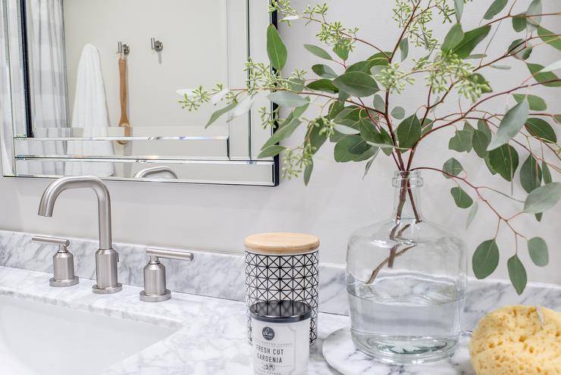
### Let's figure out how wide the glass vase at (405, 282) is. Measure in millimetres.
about 167 mm

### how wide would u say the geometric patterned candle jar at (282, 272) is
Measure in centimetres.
about 11.6 cm

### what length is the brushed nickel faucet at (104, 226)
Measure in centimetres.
about 23.5 cm

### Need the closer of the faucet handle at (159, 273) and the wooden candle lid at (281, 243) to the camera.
the wooden candle lid

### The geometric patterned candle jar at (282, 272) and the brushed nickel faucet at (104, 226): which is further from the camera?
the brushed nickel faucet

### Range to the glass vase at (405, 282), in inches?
about 41.4 in

